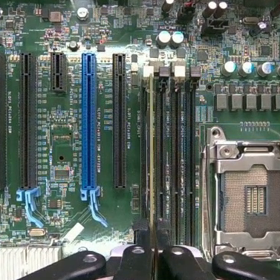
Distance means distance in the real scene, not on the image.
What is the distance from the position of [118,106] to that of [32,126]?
0.197ft

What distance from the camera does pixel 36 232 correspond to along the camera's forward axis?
0.20m

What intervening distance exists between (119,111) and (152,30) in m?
0.06

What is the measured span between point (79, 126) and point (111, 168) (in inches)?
1.42

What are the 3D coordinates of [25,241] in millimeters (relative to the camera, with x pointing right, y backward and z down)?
(-78, -200, 70)

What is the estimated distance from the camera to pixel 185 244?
8.05 inches

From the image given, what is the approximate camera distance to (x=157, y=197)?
20.3cm

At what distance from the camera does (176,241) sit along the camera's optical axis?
204 millimetres

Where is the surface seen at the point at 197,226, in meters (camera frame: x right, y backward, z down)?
(0.040, -0.206, 0.060)

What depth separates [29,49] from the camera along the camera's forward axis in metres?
0.20

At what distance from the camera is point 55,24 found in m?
0.20

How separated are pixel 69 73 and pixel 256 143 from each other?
0.457 feet

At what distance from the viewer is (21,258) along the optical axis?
19.2 centimetres

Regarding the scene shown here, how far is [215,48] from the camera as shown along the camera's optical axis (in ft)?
0.68
